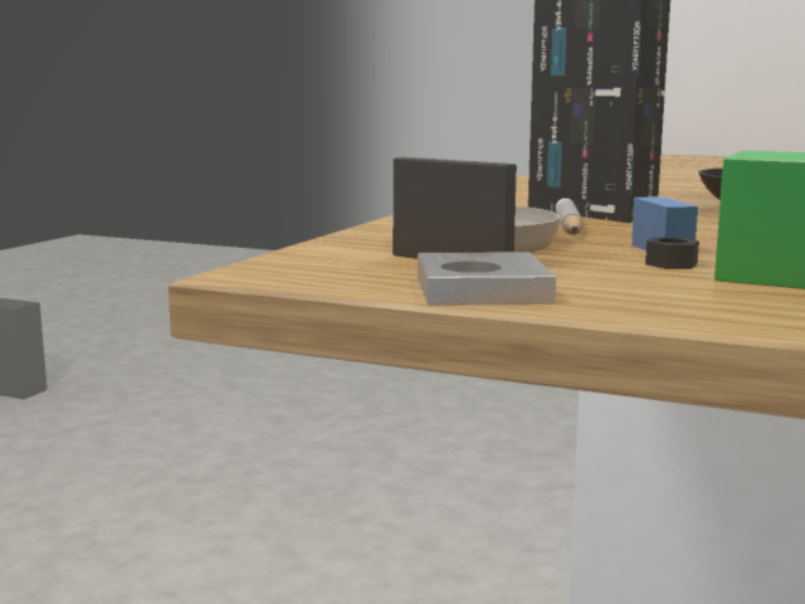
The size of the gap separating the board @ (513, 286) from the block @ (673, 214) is 10.2 cm.
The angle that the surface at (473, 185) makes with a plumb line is 0 deg.
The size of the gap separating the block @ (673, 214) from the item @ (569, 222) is 3.5 cm.
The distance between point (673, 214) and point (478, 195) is 11.9 cm.
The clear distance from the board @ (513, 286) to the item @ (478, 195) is 1.6 cm.
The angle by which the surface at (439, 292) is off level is 90 deg.
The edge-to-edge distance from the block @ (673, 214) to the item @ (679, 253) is 0.7 cm.
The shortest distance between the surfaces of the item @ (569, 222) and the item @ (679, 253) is 7.4 cm.
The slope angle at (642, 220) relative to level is 90 deg.
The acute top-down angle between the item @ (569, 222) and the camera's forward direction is 6 deg.
